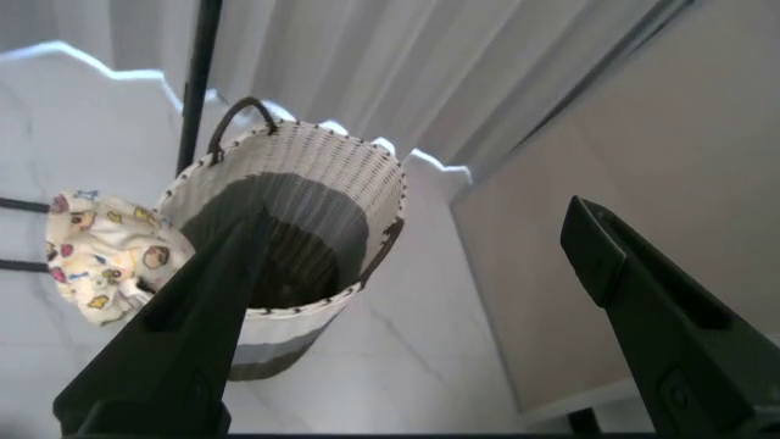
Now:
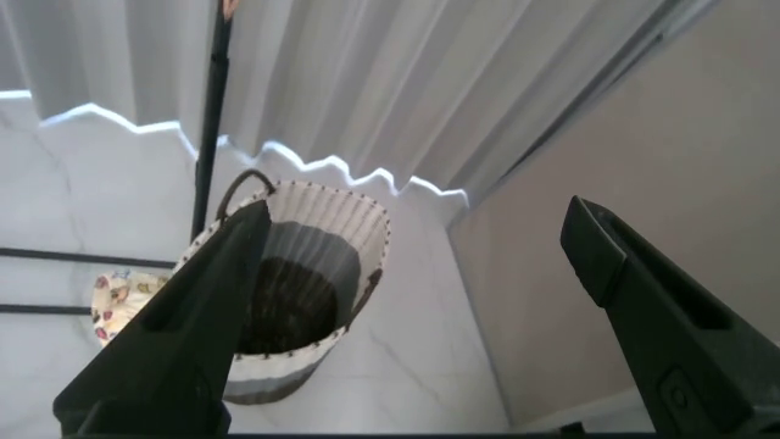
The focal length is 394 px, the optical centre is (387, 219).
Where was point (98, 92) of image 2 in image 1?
[68, 28]
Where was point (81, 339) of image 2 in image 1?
[39, 300]
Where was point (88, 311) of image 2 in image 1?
[47, 269]
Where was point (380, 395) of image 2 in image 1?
[382, 375]
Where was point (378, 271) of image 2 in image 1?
[396, 224]
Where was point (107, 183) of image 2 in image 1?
[77, 130]
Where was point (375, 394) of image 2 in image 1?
[377, 373]
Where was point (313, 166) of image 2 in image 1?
hidden
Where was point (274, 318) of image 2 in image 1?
[266, 287]
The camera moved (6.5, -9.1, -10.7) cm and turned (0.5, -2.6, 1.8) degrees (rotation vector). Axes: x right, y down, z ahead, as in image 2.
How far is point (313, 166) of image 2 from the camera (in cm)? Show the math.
Match in image 1: hidden, so can't triangulate
Depth by eye ≈ 153.3 cm
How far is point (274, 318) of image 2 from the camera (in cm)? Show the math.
Match in image 1: (266, 287)
Lens distortion: small
Without the rotation = (266, 287) rotated by (-0.5, 2.6, -1.8) degrees = (287, 293)
Disparity in y = 293 − 318 = -25 px
Pixels from centre = 293 − 219 = 74 px
Depth = (focal length × move down − pixels from centre × move ahead) ÷ disparity = (394 × (-9.1) − 74 × (-10.7)) ÷ (-25) = (-3585.4 − (-791.8)) ÷ (-25) = -2793.6 ÷ (-25) = 111.7 cm
